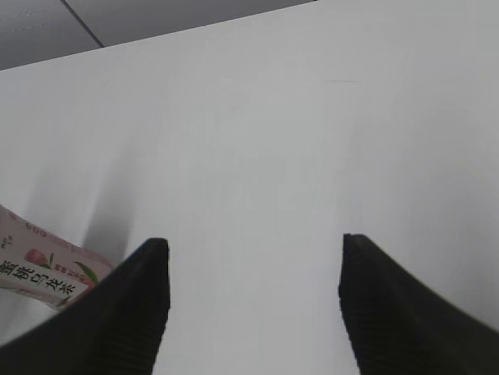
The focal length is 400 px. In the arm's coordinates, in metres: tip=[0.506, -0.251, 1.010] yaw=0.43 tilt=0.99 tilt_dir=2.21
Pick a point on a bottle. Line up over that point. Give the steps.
Bottle: pixel (43, 275)
Going straight down, the gripper lands at: (339, 358)
Gap right in the image: about -0.223 m
Gap up in the image: about 0.064 m
Image right, in the arm's axes = (cos(yaw), sin(yaw)) = (cos(0.43), sin(0.43)) = (0.909, 0.417)
Image up, in the arm's axes = (-sin(yaw), cos(yaw)) = (-0.417, 0.909)
Move = gap right * image right + gap up * image up = -0.223 * (0.909, 0.417) + 0.064 * (-0.417, 0.909) = (-0.229, -0.035) m
Target = tip + move = (0.506, -0.251) + (-0.229, -0.035) = (0.277, -0.286) m
Distance to move = sqrt((-0.229)^2 + (-0.035)^2) = 0.232 m
Lined up before the move (within 0.02 m)? 0.232 >= 0.02, so no
